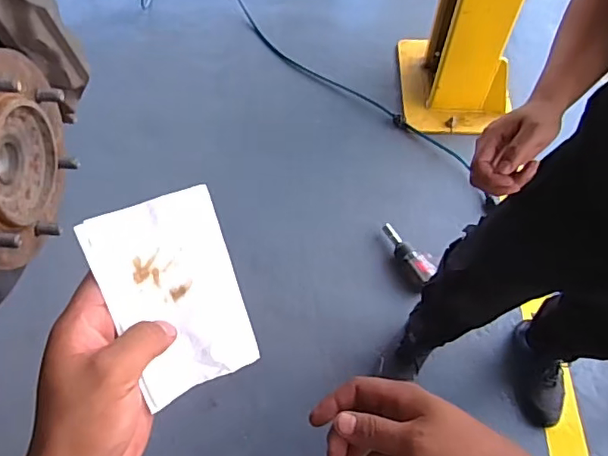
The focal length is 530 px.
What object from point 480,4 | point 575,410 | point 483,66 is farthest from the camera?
point 483,66

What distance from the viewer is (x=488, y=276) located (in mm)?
1016

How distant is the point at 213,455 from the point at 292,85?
133.9cm

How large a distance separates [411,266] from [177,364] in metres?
1.313

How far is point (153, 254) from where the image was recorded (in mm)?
343

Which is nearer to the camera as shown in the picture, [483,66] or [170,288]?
[170,288]

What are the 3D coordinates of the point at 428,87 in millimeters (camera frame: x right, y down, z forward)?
(473, -535, 2010)

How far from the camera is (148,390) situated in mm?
334

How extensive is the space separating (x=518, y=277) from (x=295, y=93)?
51.05 inches

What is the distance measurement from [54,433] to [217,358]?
0.109m

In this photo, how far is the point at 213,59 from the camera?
2.091m

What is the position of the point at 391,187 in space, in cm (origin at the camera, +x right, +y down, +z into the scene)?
(29.5, -13.7, 178.9)

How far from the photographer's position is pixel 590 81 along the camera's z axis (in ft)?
2.138

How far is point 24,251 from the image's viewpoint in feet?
1.525

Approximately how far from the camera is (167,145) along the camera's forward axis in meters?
1.853

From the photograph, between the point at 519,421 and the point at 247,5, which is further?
the point at 247,5

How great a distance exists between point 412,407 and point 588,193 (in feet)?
1.788

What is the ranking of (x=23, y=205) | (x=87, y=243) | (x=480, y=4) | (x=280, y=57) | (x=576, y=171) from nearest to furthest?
(x=87, y=243) → (x=23, y=205) → (x=576, y=171) → (x=480, y=4) → (x=280, y=57)

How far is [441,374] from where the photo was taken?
151.7 cm

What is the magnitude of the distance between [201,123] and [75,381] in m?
1.705

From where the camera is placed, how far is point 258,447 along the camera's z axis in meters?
1.401

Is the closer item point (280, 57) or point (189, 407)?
point (189, 407)

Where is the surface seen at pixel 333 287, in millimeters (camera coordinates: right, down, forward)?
(91, 183, 1630)
